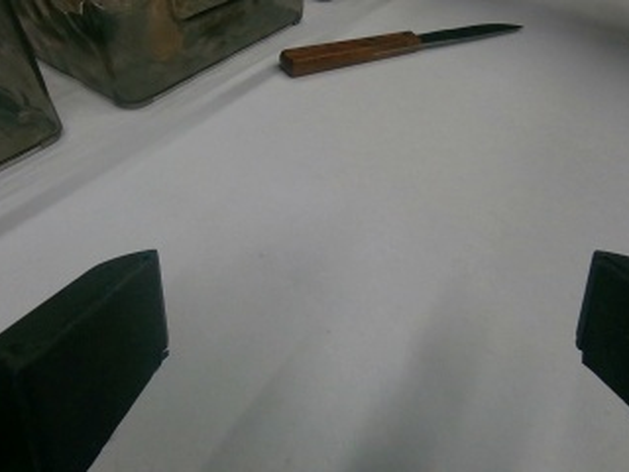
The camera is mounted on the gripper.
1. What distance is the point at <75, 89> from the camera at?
~8.6 inches
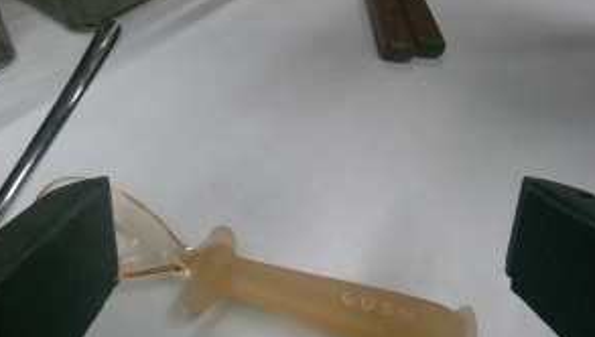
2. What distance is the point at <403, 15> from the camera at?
~9.4 inches
